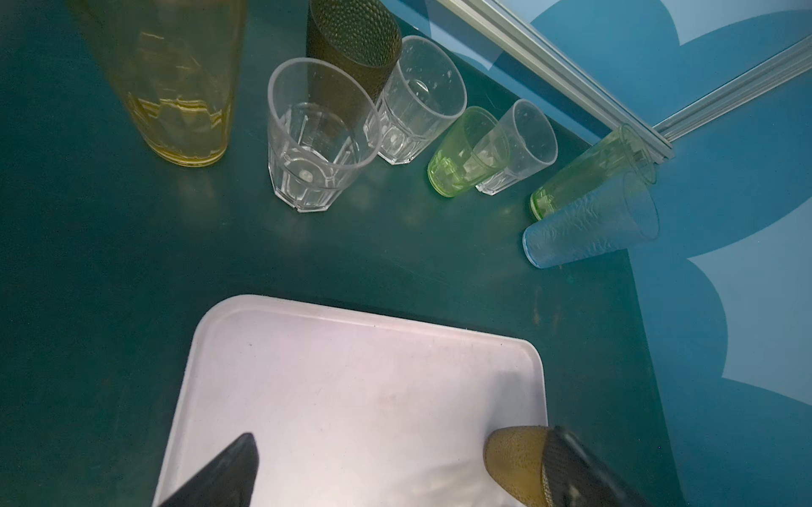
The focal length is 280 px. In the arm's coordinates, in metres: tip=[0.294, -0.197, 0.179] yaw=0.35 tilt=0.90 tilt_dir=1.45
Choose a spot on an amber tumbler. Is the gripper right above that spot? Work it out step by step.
Amber tumbler: at (165, 46)
Spot straight below the gripper: (295, 404)
Error right in the picture ≈ -0.099 m
Error up in the picture ≈ 0.161 m
Picture right, in the arm's axes = (cos(yaw), sin(yaw)) = (cos(0.35), sin(0.35)) = (0.939, 0.343)
Picture up, in the arm's axes = (-sin(yaw), cos(yaw)) = (-0.343, 0.939)
Move = error right * picture right + error up * picture up = -0.099 * (0.939, 0.343) + 0.161 * (-0.343, 0.939) = (-0.148, 0.117) m
Goal = tip + move = (0.294, -0.197) + (-0.148, 0.117) = (0.146, -0.080) m
Distance to move = sqrt((-0.148)^2 + 0.117^2) = 0.189 m
Lined up (within 0.02 m)? 0.189 >= 0.02, so no
